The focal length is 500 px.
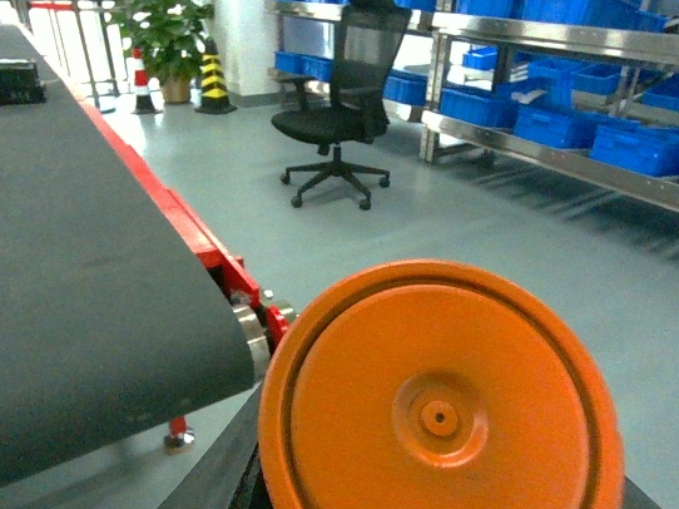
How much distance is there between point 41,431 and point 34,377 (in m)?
0.044

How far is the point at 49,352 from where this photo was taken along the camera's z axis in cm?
43.0

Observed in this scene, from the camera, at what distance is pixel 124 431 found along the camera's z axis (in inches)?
16.98

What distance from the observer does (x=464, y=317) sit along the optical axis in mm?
66

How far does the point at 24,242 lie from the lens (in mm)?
615

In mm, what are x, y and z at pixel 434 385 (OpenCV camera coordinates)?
(13, 17, 66)

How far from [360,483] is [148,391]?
0.418 metres

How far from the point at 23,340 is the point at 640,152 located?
2.509 metres

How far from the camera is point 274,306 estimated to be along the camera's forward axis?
514 millimetres

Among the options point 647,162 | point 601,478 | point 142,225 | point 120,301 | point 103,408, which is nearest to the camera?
point 601,478

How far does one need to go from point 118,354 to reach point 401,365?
1.422 ft

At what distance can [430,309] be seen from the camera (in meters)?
0.066

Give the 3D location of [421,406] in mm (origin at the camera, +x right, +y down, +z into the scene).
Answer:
(11, 20, 66)

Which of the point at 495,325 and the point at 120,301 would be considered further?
the point at 120,301

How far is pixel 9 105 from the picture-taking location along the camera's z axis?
1.189 m

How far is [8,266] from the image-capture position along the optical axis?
560 millimetres

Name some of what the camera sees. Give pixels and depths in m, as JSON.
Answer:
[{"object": "round orange cap", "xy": [440, 415], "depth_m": 0.066}]

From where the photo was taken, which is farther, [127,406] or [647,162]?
[647,162]
